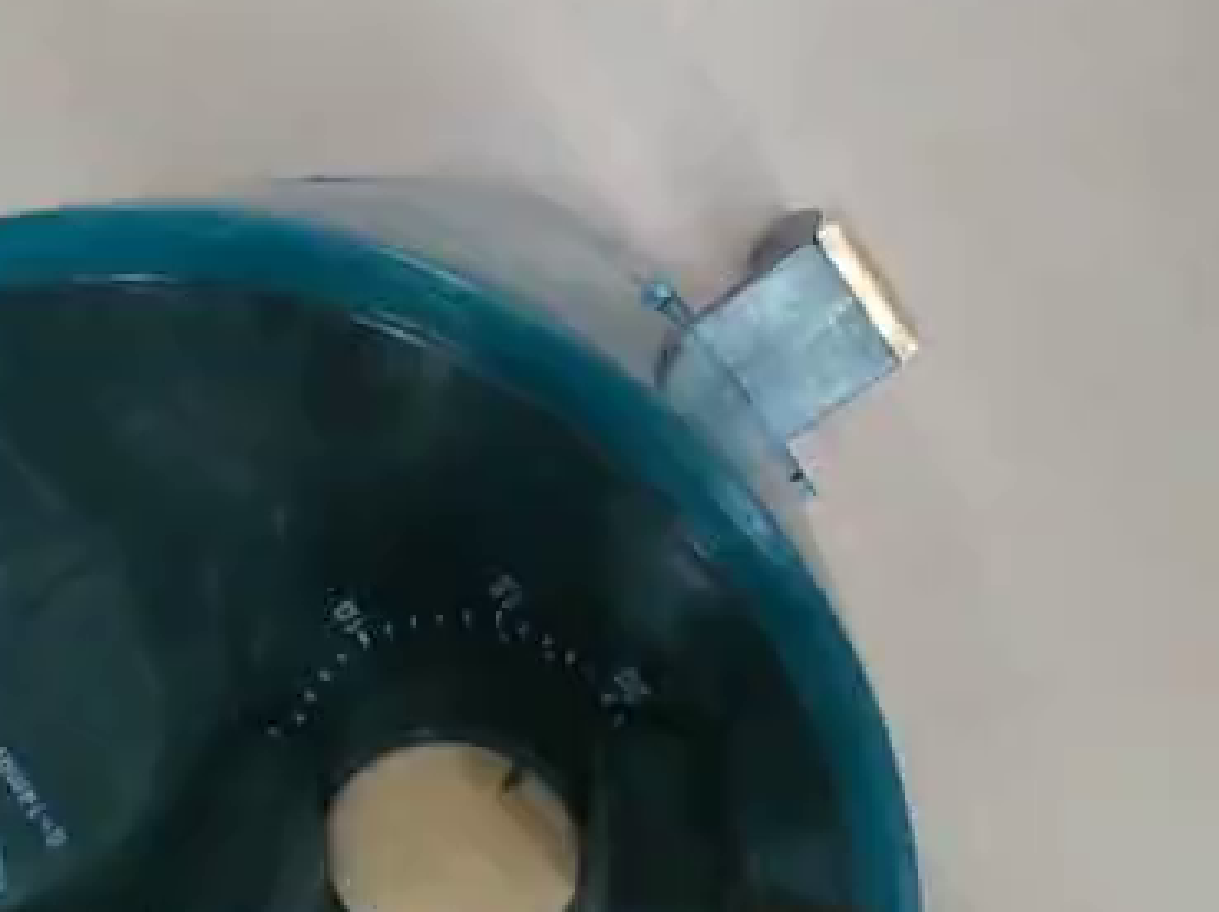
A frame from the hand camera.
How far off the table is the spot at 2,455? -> 26.3 centimeters.
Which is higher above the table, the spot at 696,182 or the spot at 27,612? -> The spot at 27,612.
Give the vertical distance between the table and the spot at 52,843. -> 26.3 centimeters.
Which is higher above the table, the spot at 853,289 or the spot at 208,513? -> The spot at 208,513.
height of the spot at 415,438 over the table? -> 26.3 centimeters.
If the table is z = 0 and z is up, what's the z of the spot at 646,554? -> 26.2 centimeters.
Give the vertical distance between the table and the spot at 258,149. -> 0.0 centimeters.
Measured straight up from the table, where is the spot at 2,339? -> 26.3 centimeters.
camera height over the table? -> 42.4 centimeters.
